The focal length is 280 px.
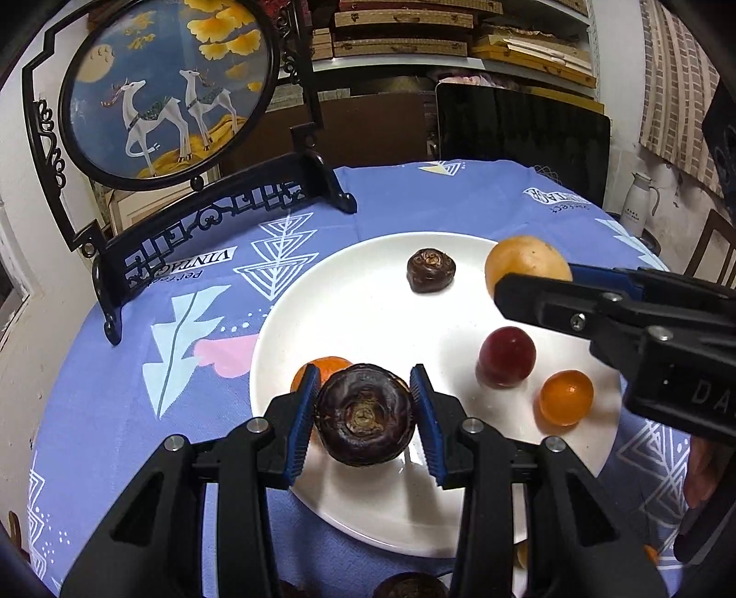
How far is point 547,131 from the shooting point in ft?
2.746

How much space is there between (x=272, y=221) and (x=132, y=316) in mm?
252

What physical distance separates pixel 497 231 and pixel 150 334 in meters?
0.427

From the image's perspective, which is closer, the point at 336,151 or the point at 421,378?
the point at 421,378

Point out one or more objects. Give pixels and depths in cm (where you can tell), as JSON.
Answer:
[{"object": "red fruit", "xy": [507, 357], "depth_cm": 15.3}, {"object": "small water chestnut", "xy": [431, 270]}, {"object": "dark panel", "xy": [520, 134], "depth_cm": 86.3}, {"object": "white plate", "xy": [350, 322], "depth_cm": 22.5}, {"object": "black-framed round deer screen", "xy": [170, 92]}, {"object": "dark brown water chestnut", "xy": [364, 414]}]

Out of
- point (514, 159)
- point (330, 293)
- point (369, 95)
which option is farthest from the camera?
point (514, 159)

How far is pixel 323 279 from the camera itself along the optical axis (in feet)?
0.771

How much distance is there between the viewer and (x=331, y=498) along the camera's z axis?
11.5cm

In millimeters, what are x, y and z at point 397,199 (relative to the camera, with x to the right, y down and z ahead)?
(51, -157, 411)

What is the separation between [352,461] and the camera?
91 millimetres

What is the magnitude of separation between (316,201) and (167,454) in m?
0.440

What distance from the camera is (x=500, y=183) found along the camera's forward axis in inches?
16.84

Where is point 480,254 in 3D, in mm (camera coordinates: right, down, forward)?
(111, -46, 249)

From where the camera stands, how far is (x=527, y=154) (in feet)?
3.006

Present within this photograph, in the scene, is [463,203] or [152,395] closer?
[152,395]

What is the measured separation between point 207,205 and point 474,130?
0.989 meters

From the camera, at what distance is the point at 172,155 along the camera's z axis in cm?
25.9

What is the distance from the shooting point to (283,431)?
7.7 cm
